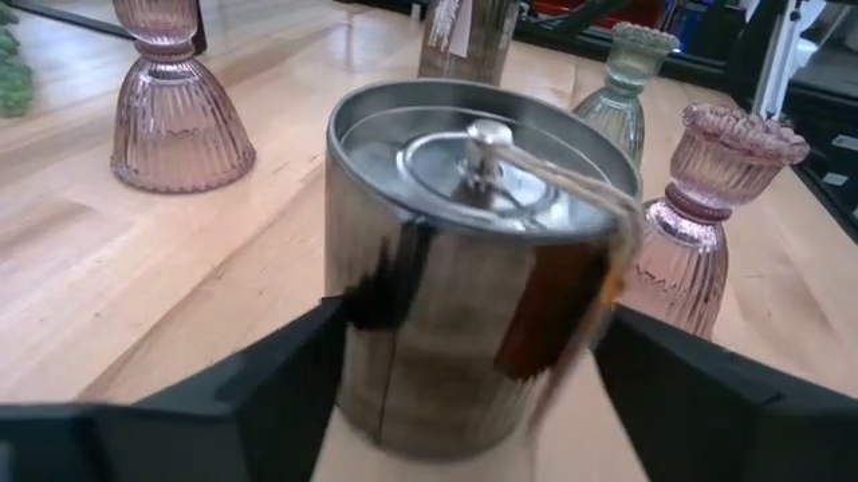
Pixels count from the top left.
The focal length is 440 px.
To point the jaws dead-on at the can located at (465,268), how much should they move horizontally and vertically in the gripper's frame?
Answer: left: 0.4 cm, up: 2.2 cm
